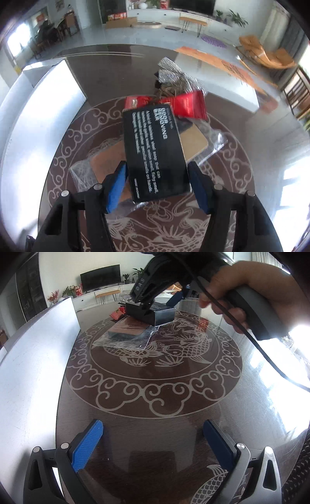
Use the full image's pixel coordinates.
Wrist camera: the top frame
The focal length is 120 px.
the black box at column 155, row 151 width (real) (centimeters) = 5.6
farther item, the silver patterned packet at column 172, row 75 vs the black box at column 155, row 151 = silver patterned packet
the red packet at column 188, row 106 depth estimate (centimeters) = 14.4
